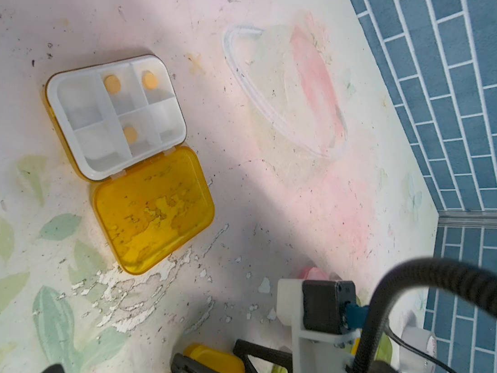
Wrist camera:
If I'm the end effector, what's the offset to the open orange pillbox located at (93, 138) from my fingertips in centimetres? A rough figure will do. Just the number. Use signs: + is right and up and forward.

[-8, +3, +14]

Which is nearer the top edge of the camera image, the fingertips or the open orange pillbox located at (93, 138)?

the open orange pillbox located at (93, 138)

